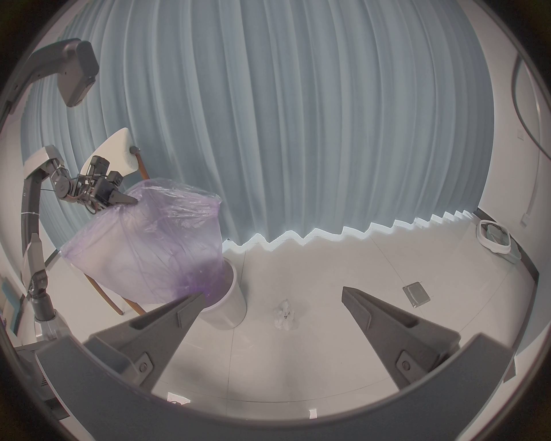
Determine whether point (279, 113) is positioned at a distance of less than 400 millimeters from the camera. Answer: No.
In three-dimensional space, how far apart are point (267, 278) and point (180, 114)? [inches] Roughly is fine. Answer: ~38 inches
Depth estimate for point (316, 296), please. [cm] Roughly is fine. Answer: Point (316, 296) sits about 67 centimeters away.
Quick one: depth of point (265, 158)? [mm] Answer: 698 millimeters.
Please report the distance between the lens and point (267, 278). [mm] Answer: I'd estimate 799 millimeters.
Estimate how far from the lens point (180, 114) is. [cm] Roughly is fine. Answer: It's about 55 centimeters away.
